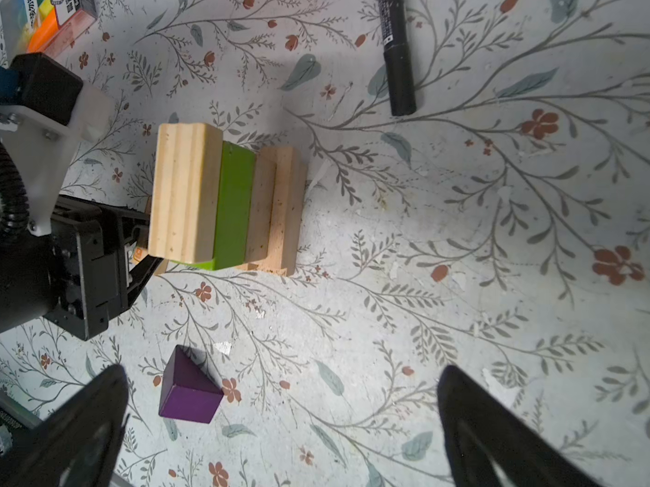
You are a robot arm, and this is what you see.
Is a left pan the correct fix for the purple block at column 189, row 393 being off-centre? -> yes
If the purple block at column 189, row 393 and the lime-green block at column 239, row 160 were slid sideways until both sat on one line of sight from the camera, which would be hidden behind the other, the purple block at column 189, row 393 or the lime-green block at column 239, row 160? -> the purple block
